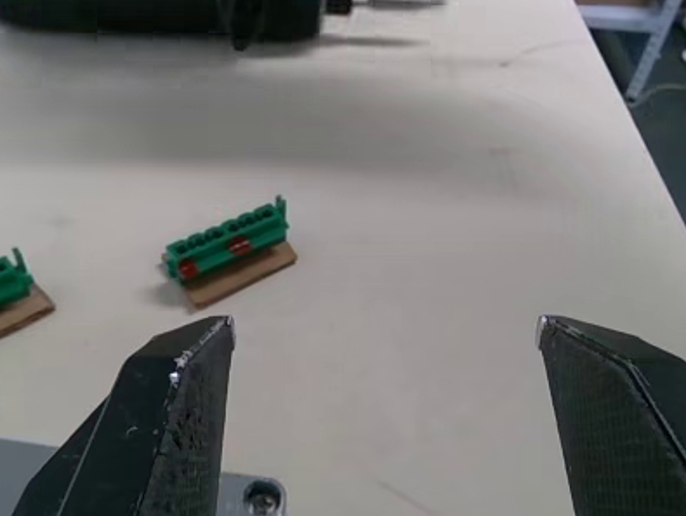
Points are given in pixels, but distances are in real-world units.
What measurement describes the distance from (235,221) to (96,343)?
64 millimetres

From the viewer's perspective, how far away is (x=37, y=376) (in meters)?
0.218

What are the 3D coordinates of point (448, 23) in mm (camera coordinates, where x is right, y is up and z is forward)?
(59, 130, 386)

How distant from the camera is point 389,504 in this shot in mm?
198

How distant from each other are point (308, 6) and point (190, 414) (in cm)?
30.1

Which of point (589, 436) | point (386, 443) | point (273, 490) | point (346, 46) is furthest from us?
point (346, 46)

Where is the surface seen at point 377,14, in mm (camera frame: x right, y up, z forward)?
(19, 135, 384)

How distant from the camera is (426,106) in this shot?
13.08 inches

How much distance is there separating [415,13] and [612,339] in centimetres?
33.7

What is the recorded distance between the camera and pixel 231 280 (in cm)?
24.6

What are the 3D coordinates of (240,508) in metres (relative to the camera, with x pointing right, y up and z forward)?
(-0.021, -0.051, 0.137)

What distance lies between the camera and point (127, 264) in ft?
0.823

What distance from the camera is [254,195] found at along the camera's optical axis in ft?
0.918

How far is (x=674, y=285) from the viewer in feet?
0.880

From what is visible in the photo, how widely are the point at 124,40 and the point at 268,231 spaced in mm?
164

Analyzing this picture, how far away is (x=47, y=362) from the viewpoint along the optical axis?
221mm

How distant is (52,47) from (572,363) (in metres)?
0.330

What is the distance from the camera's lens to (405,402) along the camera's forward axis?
222 mm

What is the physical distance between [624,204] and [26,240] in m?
0.245

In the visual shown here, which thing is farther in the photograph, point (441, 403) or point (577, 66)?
point (577, 66)

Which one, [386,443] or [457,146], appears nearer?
[386,443]

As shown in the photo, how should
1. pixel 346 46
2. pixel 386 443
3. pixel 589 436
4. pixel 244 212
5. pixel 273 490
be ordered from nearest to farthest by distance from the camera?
pixel 589 436, pixel 273 490, pixel 386 443, pixel 244 212, pixel 346 46

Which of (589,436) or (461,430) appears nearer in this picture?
(589,436)
